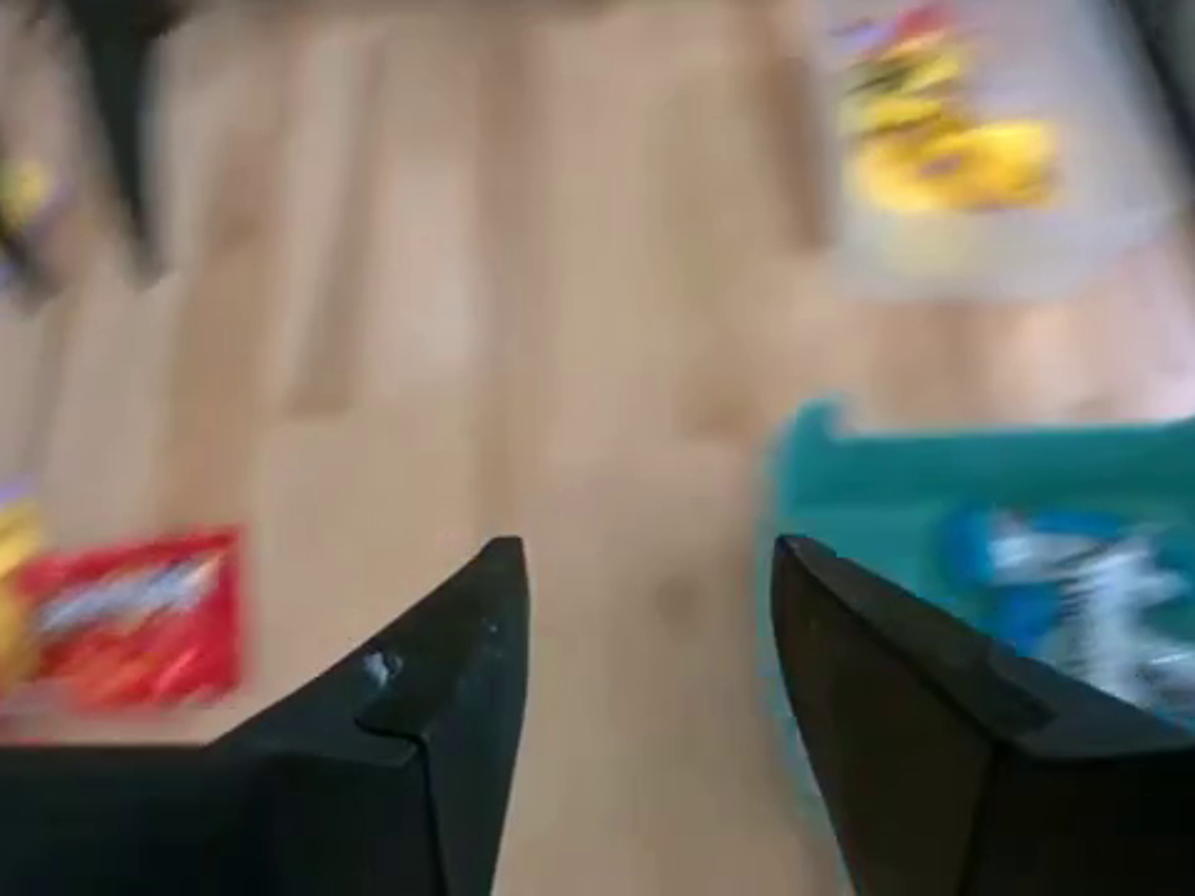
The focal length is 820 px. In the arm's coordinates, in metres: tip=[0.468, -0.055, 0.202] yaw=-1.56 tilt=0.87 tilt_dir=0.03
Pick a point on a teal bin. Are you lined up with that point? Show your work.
Teal bin: at (1096, 598)
Going straight down, the gripper lands at: (632, 781)
Offset right in the picture ~ 0.169 m
Offset up in the picture ~ 0.060 m
Picture right, in the arm's axes = (cos(yaw), sin(yaw)) = (cos(-1.56), sin(-1.56)) = (0.011, -1.000)
Picture up, in the arm's axes = (-sin(yaw), cos(yaw)) = (1.000, 0.011)
Move = offset right * picture right + offset up * picture up = 0.169 * (0.011, -1.000) + 0.060 * (1.000, 0.011) = (0.062, -0.168) m
Target = tip + move = (0.468, -0.055) + (0.062, -0.168) = (0.530, -0.223) m
Distance to move = sqrt(0.062**2 + (-0.168)**2) = 0.179 m
Lined up (within 0.02 m)? 0.179 >= 0.02, so no
